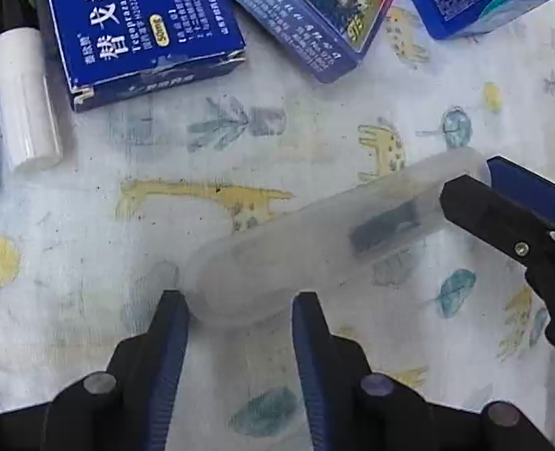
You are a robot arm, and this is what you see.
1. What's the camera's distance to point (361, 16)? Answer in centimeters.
Around 13.2 cm
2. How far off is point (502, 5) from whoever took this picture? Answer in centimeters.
Around 13.8 cm
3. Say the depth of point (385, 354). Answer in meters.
Around 0.150 m
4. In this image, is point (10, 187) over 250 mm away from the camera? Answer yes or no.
No
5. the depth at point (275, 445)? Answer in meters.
Around 0.132 m
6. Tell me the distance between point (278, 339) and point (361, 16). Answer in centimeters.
Around 11.3 cm
